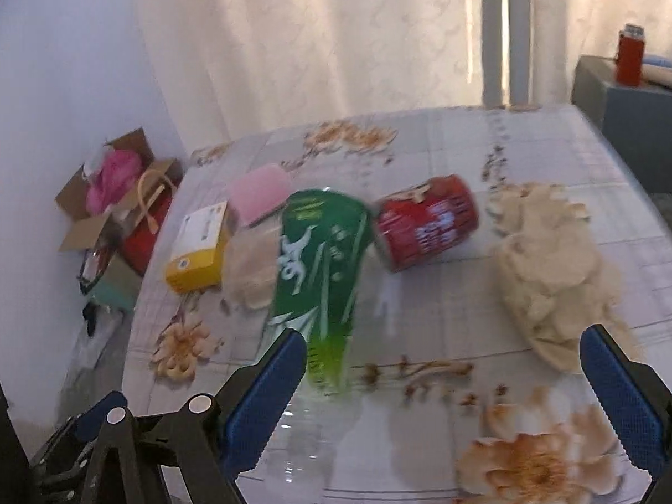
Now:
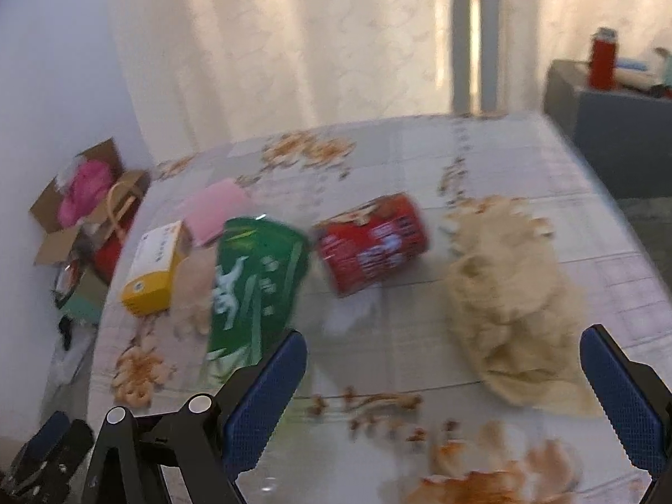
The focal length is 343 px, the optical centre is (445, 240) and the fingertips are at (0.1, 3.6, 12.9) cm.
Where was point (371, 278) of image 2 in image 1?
[426, 252]
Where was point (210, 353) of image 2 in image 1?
[275, 318]
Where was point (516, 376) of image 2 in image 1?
[561, 344]
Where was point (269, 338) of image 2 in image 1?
[335, 304]
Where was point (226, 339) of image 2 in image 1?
[293, 304]
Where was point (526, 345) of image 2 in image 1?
[569, 316]
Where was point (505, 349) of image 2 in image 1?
[550, 319]
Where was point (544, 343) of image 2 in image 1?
[586, 314]
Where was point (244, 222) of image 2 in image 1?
[311, 194]
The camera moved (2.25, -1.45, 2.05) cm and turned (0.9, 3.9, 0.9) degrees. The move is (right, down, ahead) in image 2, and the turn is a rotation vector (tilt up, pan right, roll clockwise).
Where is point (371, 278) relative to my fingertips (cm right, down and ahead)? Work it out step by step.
Same point in image 1: (426, 252)
Lens distortion: small
Corrected for the turn = (426, 252) rotated by (-0.9, -3.9, -0.9) degrees = (403, 258)
Disparity in x = 403 - 371 = 32 px
Pixels from centre = 403 - 445 = -42 px
Depth = (focal length * move right - pixels from centre * move ahead) / disparity = (343 * 2.25 - (-42) * 2.05) / 32 = (771.75 - (-86.1)) / 32 = 857.85 / 32 = 26.8 cm
Right of the camera = (x - centre x) * depth / focal length = (371 - 445) * 26.8 / 343 = -5.8 cm
Down from the camera = (y - centre y) * depth / focal length = (278 - 240) * 26.8 / 343 = 3.0 cm
From the fingertips = (right, down, depth) - fingertips = (-5.8, 3.0, 26.8) - (0.1, 3.6, 12.9) = (-5.9, -0.6, 13.9) cm
Would closing now pinch that exact spot? no
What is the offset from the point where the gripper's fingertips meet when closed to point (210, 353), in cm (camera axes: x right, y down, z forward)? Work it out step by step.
Same point in image 1: (275, 318)
Lens distortion: too large to triangulate
Depth by eye: about 15.8 cm
Right of the camera: about -13.8 cm
Down from the camera: about 6.7 cm
From the fingertips = (right, down, depth) - fingertips = (-13.8, 6.7, 15.8) - (0.1, 3.6, 12.9) = (-13.9, 3.1, 2.9) cm
Would closing now pinch that exact spot? no
